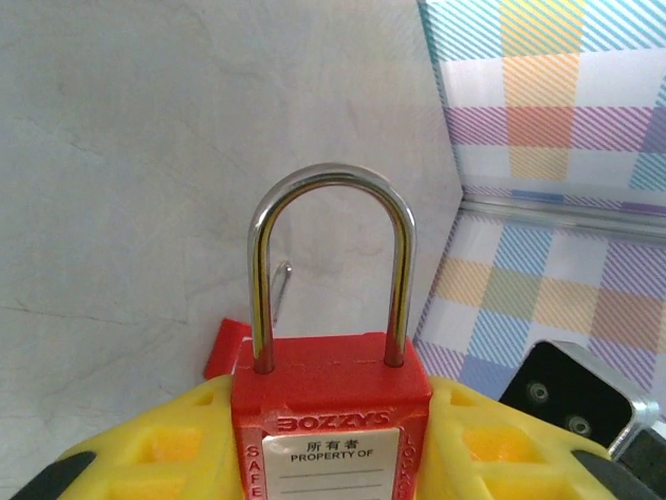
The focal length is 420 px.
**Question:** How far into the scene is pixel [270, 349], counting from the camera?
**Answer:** 8.3 centimetres

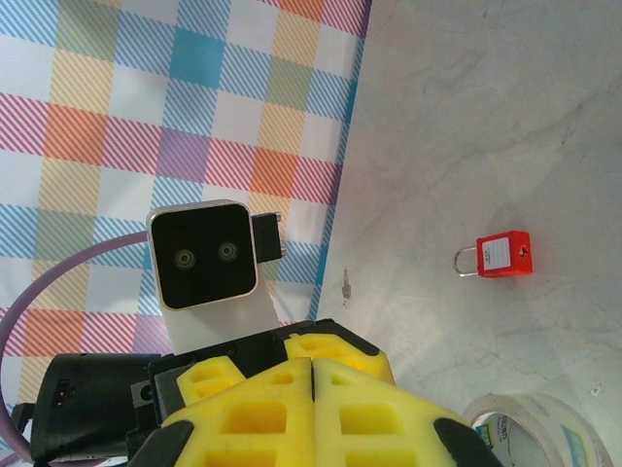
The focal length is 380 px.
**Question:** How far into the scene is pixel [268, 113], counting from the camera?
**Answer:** 74.4 centimetres

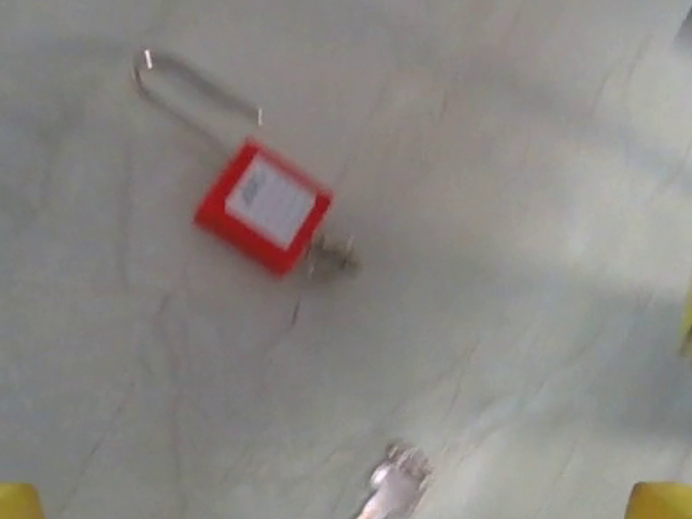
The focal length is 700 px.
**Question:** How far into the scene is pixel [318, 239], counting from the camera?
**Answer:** 31.3 centimetres

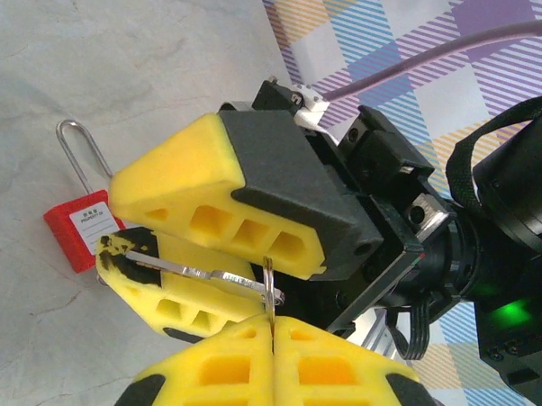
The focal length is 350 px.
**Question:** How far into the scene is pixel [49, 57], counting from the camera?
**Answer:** 26.6 centimetres

